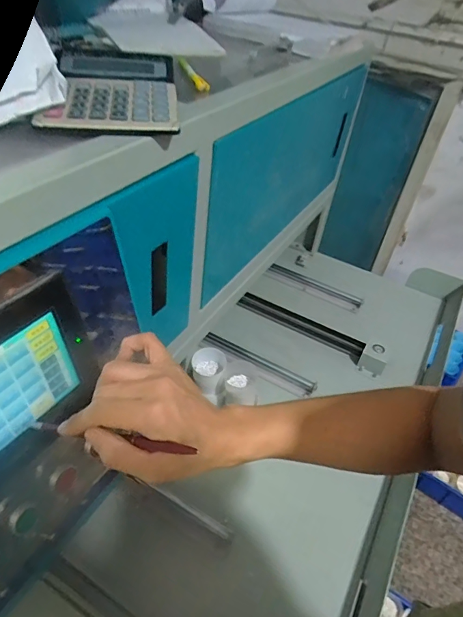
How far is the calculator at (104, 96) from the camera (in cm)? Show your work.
Opposite edges: (32, 117), (178, 125)
True size ≈ 16.3 cm
Apparent size = √((178 − 32)² + (125 − 117)²) = 146 px
Focal length ≈ 430 px
Depth = focal length × true size ÷ apparent size = 430 × 16.3 ÷ 146 = 48.0 cm
